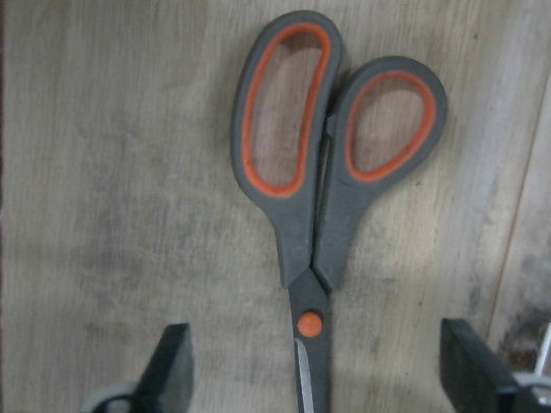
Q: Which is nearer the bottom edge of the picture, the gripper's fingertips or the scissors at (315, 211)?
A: the gripper's fingertips
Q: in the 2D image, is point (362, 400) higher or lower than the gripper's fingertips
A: lower
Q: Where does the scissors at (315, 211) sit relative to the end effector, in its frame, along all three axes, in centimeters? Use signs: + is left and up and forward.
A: -0.2, 3.8, 2.9
